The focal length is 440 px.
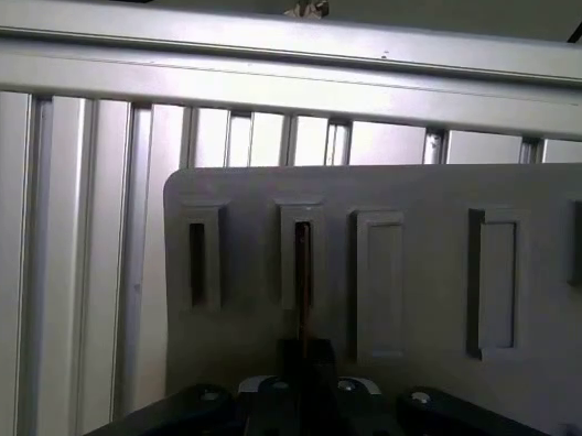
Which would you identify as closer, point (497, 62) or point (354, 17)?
point (497, 62)

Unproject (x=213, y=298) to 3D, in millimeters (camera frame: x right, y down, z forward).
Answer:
(-29, 30, 161)

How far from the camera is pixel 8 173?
0.168 meters

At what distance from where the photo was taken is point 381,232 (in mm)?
165

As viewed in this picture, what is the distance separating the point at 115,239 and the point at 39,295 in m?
0.040

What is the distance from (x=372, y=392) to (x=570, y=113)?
0.143 metres

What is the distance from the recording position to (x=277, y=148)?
0.173 metres

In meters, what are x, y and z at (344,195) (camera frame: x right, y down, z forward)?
(0.020, -0.009, 0.166)

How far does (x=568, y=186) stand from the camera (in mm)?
175

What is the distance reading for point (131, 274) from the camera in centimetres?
17.4

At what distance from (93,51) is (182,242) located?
8.7 cm

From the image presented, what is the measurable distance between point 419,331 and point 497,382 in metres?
0.039

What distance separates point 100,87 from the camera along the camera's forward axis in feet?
0.548

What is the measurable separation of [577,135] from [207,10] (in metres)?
0.157

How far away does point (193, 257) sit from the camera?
6.13 inches

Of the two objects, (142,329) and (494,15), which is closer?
(142,329)

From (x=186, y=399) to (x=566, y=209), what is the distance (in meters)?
0.157

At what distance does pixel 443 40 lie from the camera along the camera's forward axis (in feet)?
0.575

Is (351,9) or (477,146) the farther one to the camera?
(351,9)

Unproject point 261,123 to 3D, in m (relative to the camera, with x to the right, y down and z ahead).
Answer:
(-0.012, -0.037, 0.173)

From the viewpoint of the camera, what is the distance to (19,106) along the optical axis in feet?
0.546
